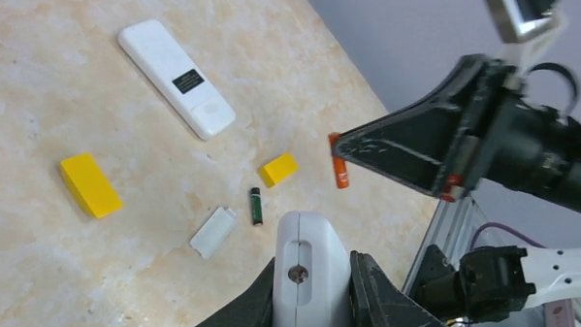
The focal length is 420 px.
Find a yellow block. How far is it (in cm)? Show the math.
Pixel: (91, 190)
Opposite edges: (70, 157), (107, 213)
Size in pixels = √((107 - 70)² + (213 - 157)²) = 67 px
True size ≈ 5.4 cm
Distance = focal length × true size / size in pixels = 420 × 5.4 / 67 = 33.9 cm
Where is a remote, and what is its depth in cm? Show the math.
Pixel: (148, 44)
Opposite edges: (133, 25), (221, 130)
Size in pixels = √((221 - 133)² + (130 - 25)²) = 137 px
True size ≈ 13.3 cm
Distance = focal length × true size / size in pixels = 420 × 13.3 / 137 = 40.8 cm
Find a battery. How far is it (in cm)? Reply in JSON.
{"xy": [254, 190], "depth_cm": 46.5}
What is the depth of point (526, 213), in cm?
81.1
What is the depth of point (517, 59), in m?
0.28
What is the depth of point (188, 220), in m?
0.40
